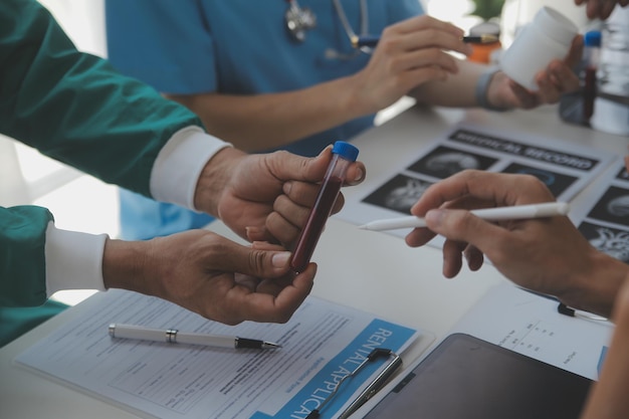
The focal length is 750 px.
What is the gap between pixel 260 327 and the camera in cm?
84

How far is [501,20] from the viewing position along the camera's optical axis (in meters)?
1.94

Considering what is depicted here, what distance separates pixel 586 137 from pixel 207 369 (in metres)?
0.80

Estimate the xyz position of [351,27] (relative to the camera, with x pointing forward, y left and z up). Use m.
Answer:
(1.39, -0.07, 0.34)

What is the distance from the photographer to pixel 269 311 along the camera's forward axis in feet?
2.46

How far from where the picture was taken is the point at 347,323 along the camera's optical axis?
0.84 m

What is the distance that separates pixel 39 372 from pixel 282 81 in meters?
0.72

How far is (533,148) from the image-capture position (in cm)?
122

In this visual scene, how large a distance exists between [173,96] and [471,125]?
0.52 m

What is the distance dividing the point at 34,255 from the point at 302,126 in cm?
59

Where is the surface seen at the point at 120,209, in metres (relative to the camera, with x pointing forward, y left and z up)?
(1.43, 0.37, 0.00)

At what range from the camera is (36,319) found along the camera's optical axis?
0.94 m

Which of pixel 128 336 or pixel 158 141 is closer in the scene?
pixel 128 336

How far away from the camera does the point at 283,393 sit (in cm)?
74

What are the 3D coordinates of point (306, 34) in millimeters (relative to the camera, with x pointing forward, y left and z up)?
(1327, 13, 309)

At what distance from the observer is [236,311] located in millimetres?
764

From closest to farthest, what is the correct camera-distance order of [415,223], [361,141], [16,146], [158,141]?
[415,223], [158,141], [361,141], [16,146]

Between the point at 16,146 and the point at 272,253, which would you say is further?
the point at 16,146

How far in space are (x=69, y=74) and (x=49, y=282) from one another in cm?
34

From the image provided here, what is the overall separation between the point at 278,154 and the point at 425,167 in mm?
340

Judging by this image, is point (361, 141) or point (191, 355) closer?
point (191, 355)

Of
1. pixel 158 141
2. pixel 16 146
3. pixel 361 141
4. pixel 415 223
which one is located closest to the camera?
pixel 415 223

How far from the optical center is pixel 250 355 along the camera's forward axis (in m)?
0.79
